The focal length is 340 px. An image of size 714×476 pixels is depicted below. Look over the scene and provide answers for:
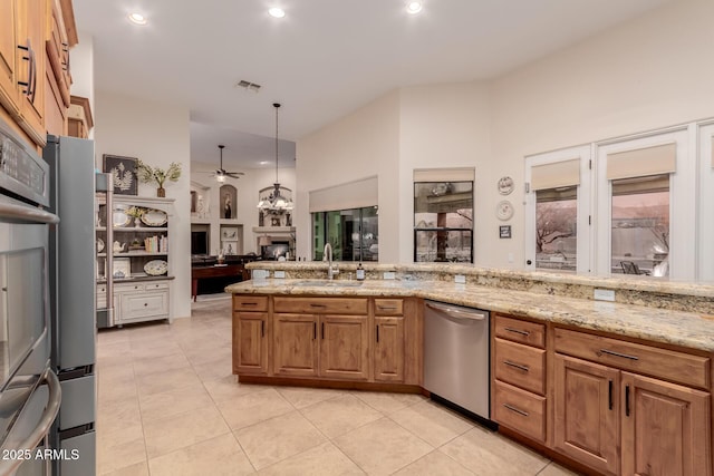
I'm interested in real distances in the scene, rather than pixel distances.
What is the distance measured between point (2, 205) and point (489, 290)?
9.29 feet

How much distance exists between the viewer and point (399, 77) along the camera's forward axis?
4391 millimetres

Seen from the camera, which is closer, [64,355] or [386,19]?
[64,355]

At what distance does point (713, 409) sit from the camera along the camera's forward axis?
1.44 metres

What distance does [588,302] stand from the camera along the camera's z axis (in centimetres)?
225

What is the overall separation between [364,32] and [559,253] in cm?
320

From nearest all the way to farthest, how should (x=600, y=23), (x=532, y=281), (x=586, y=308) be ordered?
1. (x=586, y=308)
2. (x=532, y=281)
3. (x=600, y=23)

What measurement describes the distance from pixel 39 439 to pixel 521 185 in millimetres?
4423

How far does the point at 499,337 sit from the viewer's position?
2.23 m

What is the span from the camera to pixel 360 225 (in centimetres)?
562

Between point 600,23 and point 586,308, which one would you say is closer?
point 586,308

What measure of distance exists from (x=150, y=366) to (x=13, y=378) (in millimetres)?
3124

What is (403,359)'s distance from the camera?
278cm

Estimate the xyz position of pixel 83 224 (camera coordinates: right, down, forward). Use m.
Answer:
(-1.05, -0.05, 1.30)

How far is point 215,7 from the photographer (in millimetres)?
3076

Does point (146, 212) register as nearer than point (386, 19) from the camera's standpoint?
No

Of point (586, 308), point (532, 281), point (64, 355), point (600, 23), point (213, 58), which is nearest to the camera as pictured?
point (64, 355)

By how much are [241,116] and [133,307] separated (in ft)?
11.2

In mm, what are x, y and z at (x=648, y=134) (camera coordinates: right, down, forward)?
(2677, -952, 3100)

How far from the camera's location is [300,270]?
352cm

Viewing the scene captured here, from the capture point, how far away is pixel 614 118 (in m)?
3.30

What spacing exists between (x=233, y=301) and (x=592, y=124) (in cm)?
392

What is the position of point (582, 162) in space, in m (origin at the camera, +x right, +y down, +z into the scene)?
(2.38, -0.80, 3.56)
